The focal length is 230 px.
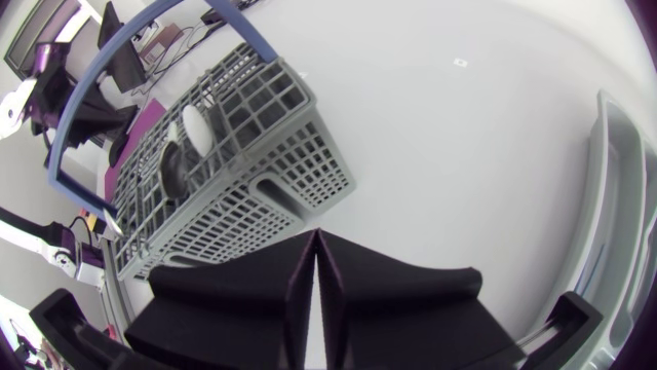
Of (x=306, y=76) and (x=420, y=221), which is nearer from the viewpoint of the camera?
(x=420, y=221)

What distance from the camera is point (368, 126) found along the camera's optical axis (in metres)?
0.249

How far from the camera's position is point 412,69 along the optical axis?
26.5 centimetres

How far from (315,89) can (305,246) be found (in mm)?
272

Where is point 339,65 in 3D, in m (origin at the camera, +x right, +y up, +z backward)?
(0.030, 0.159, -0.319)

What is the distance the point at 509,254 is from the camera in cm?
13.9

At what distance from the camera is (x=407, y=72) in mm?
266

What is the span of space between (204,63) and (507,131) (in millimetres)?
702

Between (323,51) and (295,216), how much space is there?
0.282m

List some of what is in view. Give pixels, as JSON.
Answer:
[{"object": "basket", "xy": [258, 185]}]

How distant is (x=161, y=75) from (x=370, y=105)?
93.9cm

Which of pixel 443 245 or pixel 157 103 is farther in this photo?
pixel 157 103

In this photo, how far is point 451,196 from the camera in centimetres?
18.3

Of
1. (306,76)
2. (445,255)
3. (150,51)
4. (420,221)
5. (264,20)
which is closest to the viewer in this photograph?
(445,255)

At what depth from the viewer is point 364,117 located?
0.842 ft

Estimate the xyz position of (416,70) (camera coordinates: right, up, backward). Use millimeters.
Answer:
(125, 132, -261)

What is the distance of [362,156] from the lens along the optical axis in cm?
23.5

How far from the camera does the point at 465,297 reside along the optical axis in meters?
0.038
